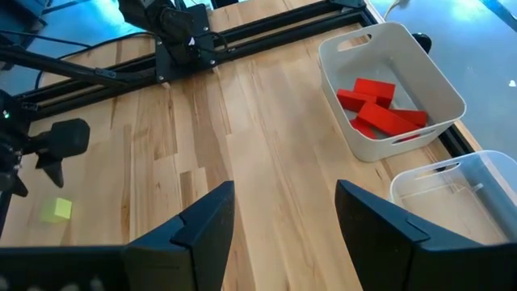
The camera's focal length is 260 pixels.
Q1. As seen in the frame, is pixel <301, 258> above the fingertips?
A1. No.

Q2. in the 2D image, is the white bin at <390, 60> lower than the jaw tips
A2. No.

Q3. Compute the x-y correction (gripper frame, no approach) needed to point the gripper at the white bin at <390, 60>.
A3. Right: 209 millimeters, then up: 35 millimeters.

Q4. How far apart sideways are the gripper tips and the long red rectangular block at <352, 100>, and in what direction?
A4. Right: 130 millimeters.

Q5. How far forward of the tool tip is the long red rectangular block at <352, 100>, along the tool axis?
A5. 319 millimeters.

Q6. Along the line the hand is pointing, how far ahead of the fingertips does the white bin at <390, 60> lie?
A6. 381 millimeters.

